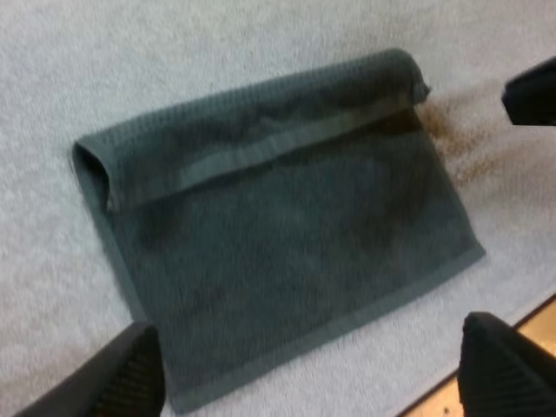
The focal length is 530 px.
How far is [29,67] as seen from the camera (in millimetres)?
378

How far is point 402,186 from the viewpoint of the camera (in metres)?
0.451

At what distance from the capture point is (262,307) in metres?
0.381

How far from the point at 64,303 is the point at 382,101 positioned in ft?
0.985

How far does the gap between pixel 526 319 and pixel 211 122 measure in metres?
0.315

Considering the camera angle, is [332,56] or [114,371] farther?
[332,56]

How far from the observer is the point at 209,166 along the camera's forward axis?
0.397 metres

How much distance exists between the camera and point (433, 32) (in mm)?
514

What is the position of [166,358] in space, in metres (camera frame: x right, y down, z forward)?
(-0.081, 0.092, 0.350)

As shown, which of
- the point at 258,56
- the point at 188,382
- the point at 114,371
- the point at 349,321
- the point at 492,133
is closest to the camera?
the point at 114,371

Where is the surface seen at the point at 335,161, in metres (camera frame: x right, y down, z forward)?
(0.038, -0.047, 0.435)

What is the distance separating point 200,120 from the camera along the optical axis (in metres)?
0.406

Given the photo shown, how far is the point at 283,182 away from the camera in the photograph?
41.4cm

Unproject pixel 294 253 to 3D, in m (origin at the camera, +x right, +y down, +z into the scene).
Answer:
(0.003, 0.026, 0.401)

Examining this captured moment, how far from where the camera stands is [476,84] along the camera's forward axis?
51.3 cm

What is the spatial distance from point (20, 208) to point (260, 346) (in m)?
0.185

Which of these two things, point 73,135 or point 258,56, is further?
point 258,56

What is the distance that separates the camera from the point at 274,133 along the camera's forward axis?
0.421 m

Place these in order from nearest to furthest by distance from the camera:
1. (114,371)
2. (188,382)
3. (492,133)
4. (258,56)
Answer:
1. (114,371)
2. (188,382)
3. (258,56)
4. (492,133)

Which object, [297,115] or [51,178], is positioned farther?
[297,115]

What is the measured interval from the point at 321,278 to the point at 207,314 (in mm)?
91

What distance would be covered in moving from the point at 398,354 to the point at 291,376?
3.49 inches

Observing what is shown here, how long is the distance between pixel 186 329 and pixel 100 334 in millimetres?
54
